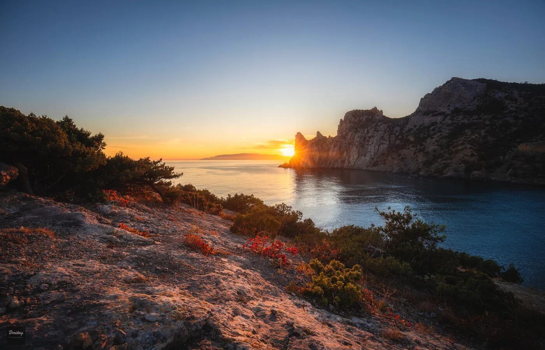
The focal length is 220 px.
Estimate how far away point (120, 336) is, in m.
2.641
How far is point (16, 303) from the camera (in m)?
2.850
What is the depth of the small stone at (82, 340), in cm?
242.6
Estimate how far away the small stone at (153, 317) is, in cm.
304.1
